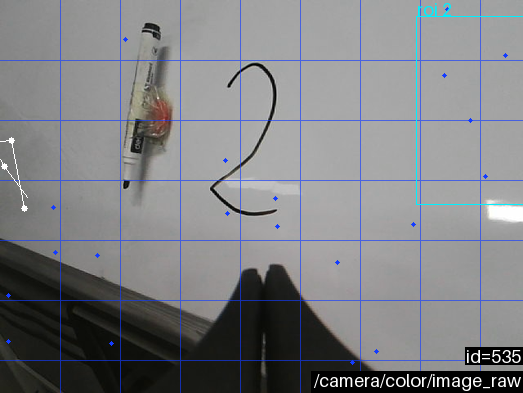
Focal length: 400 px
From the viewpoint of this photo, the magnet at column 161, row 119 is 34.2 centimetres away.
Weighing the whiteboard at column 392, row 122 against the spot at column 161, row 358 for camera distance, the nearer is the whiteboard at column 392, row 122.
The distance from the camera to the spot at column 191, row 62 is 33.8 centimetres.
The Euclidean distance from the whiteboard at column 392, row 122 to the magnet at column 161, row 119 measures 19.4 centimetres.
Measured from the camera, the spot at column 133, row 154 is 34.2 centimetres away.
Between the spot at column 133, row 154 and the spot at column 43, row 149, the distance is 18.7 centimetres.
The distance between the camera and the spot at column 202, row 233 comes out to 31.6 centimetres.
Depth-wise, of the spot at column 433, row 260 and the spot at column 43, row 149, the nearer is the spot at column 433, row 260.
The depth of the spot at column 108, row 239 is 38.2 centimetres.
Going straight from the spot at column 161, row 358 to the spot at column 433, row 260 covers 24.3 centimetres.
